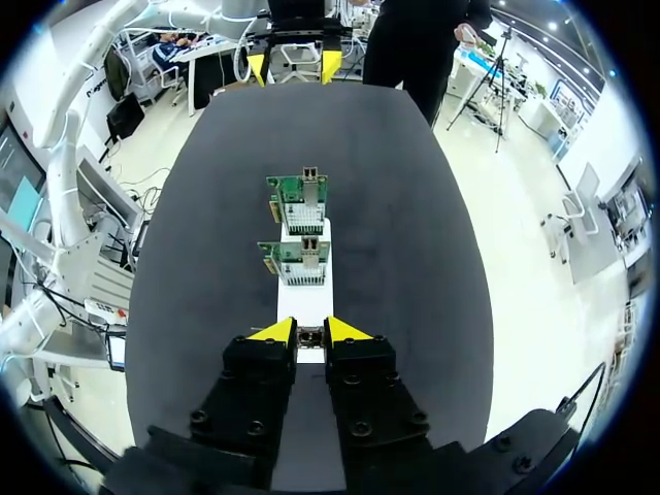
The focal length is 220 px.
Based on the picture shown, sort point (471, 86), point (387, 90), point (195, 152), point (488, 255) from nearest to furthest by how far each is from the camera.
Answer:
1. point (195, 152)
2. point (387, 90)
3. point (488, 255)
4. point (471, 86)

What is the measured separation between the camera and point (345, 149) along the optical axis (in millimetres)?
437

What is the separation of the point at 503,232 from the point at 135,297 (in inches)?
79.32

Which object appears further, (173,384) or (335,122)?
(335,122)

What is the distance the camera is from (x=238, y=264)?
333mm

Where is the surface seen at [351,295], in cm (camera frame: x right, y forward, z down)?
(4.8, 31.0, 7.9)

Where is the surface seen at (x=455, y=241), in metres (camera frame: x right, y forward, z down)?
(0.248, 0.341, 0.001)

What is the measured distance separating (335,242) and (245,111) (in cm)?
47.0

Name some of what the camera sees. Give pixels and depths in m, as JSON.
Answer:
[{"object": "port", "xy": [306, 188], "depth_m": 0.231}]

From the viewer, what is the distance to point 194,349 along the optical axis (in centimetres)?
27.2

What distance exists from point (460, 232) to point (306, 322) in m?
0.32

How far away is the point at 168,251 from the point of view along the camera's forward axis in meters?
0.34

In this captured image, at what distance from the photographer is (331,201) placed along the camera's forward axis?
0.38 metres

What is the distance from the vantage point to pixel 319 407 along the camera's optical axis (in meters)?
0.24

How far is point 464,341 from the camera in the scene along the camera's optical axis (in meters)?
0.27

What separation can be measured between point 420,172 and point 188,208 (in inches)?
19.07

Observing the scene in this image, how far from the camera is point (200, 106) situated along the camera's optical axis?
188.2 centimetres

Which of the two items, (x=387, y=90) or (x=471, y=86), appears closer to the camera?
(x=387, y=90)
